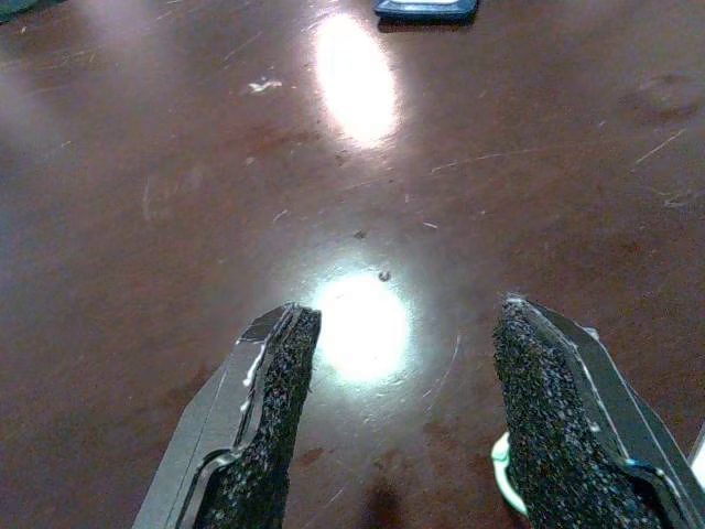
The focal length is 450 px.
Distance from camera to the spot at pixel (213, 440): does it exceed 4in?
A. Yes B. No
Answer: B. No
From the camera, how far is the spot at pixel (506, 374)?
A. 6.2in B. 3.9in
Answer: B. 3.9in
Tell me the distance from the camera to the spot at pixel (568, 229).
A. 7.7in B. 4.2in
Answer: A. 7.7in
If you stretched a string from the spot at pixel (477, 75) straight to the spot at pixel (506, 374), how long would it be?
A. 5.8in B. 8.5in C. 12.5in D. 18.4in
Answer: B. 8.5in
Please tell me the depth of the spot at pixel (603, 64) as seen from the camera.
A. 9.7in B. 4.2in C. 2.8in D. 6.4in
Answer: A. 9.7in
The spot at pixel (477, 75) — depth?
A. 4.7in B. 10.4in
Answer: B. 10.4in
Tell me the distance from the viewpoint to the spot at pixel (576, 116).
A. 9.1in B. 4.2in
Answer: A. 9.1in
